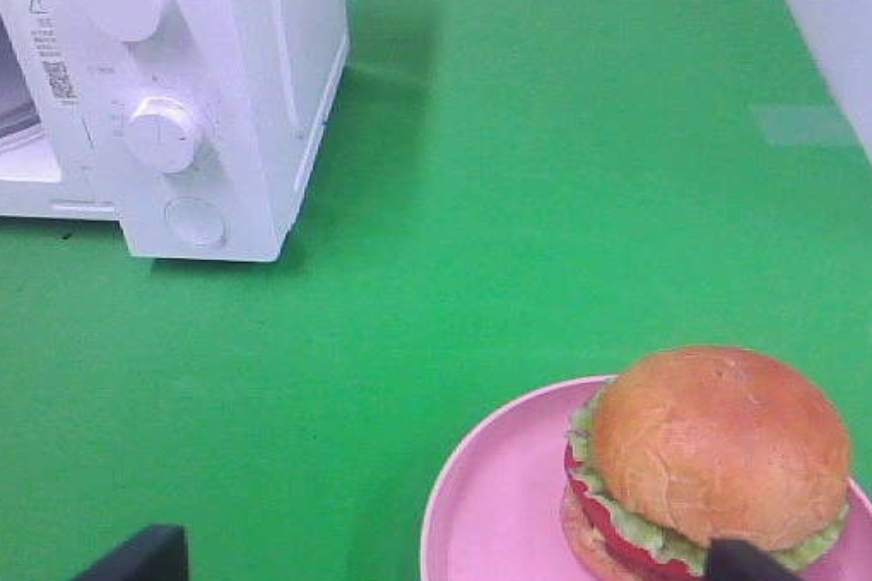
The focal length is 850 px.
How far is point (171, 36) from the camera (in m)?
0.417
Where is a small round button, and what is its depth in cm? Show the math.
Location: (129, 14)
Edges: (88, 16), (161, 16)
Size in the image = 161 - 88 = 73 px
True size ≈ 3.4 cm
Depth = focal length · true size / size in the image = 850 · 3.4 / 73 = 39.6 cm
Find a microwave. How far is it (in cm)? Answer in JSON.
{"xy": [163, 113], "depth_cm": 43.6}
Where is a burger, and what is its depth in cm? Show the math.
Location: (710, 443)
Edges: (566, 537), (835, 409)
Size in the image = √((835 - 566)² + (537 - 409)²) = 298 px
True size ≈ 13.3 cm
Depth = focal length · true size / size in the image = 850 · 13.3 / 298 = 37.9 cm
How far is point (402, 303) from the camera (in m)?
0.532
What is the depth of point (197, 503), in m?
0.440
